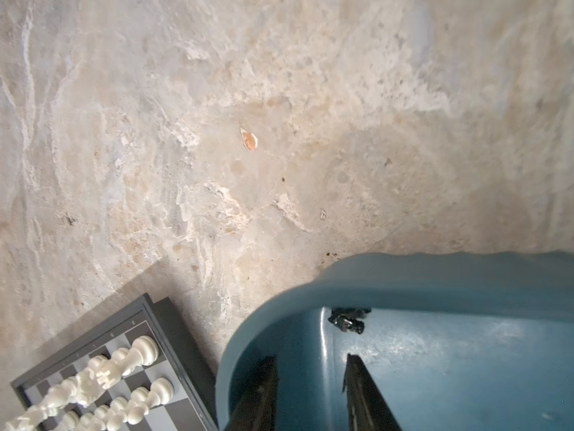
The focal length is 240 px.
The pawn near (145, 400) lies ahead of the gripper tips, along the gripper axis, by 3.6 cm.
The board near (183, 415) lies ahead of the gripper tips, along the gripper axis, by 3.3 cm.
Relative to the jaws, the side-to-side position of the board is 8.5 cm left.
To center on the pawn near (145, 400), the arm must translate left.
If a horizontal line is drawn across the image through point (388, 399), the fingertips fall above it.
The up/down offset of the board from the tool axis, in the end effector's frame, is 8.9 cm down.
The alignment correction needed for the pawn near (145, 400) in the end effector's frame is 10.9 cm left and 7.8 cm down.
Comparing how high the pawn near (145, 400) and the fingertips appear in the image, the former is lower.
